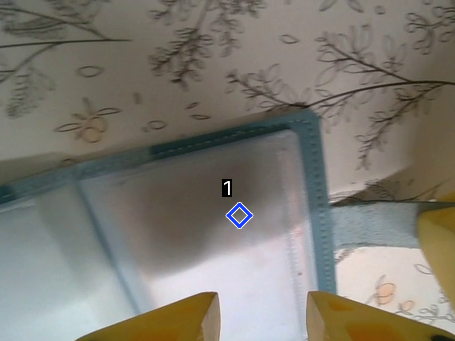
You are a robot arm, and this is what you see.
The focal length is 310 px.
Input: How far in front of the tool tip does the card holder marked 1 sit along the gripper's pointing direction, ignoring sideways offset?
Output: Approximately 34 mm.
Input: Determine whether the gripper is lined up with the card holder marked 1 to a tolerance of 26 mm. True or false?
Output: True.
